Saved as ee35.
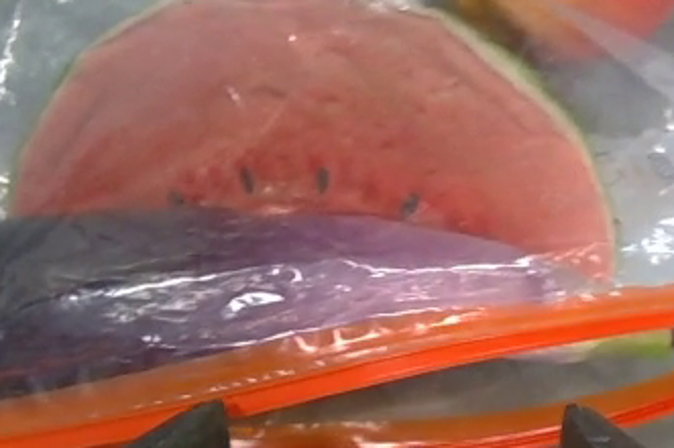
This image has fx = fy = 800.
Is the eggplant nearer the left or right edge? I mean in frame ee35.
left

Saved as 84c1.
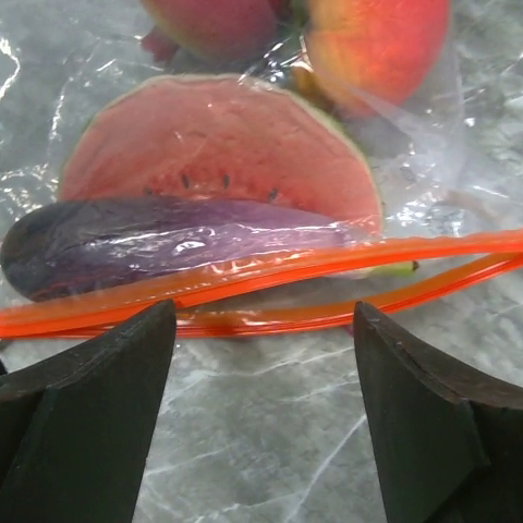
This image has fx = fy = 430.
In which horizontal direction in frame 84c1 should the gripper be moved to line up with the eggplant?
left

